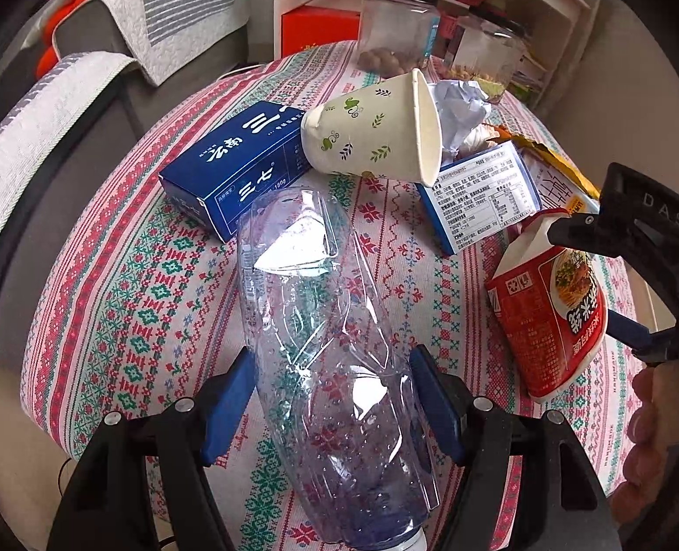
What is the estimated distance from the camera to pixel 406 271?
0.533 ft

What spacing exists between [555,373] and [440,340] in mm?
81

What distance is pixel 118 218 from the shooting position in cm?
15.8

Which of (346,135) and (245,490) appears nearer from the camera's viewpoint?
(245,490)

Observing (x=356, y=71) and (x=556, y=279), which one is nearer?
(x=556, y=279)

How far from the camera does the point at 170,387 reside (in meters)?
0.114

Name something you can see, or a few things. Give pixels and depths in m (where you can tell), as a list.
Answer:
- crushed clear plastic bottle (335, 366)
- blue-white carton (484, 191): 0.158 m
- patterned tablecloth (120, 299): 0.129 m
- paper cup (374, 129): 0.133 m
- dark blue box (234, 168): 0.135 m

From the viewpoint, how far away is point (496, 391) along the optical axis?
0.132m

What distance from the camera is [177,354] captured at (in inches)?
4.82

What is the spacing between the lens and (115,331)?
12.1cm

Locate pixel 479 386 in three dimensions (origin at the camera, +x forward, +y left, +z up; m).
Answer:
(0.133, -0.083, -0.065)

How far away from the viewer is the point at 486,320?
154 millimetres

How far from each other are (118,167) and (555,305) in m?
0.368

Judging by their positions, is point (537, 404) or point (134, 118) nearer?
point (537, 404)

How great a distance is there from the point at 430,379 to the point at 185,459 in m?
0.082

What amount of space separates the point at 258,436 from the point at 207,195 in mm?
126

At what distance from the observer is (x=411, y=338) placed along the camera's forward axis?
0.143 m

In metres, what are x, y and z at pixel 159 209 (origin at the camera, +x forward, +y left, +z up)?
(0.166, 0.135, 0.051)
